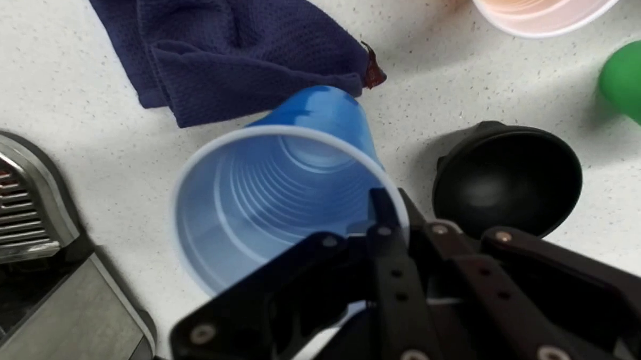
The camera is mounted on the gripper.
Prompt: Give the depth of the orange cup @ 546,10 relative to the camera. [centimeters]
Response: 25.3 cm

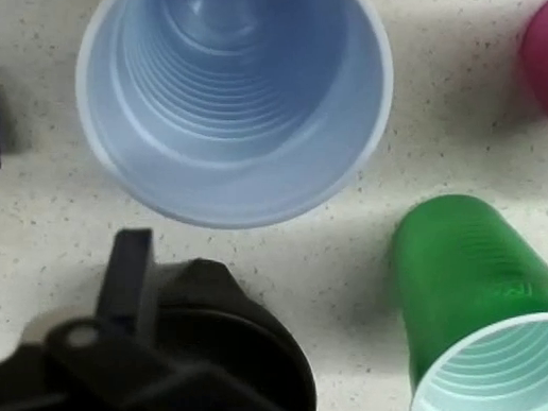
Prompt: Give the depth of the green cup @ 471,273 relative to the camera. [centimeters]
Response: 32.8 cm

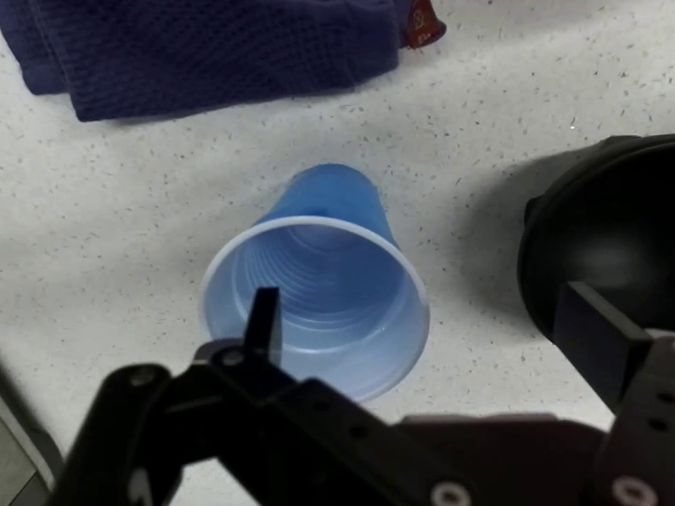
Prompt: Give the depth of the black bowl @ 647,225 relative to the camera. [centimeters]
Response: 26.2 cm

